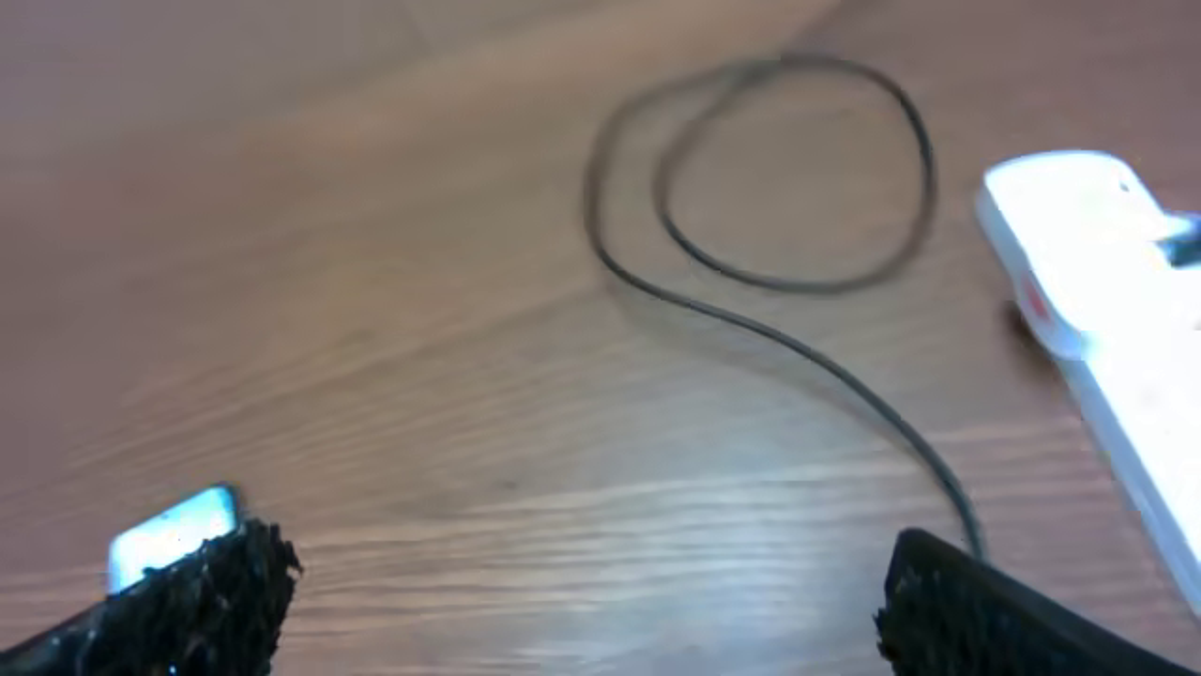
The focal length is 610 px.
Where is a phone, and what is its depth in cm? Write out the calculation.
Position in the image: (164, 537)
Endpoints: (109, 568), (236, 499)
Apparent size = √((236 - 109)² + (568 - 499)²) = 145 px
Physical size ≈ 8.4 cm
Depth = focal length × physical size / apparent size = 610 × 8.4 / 145 = 35.3 cm
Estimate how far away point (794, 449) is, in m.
0.290
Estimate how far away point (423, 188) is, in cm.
43.2
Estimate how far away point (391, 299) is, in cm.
39.3
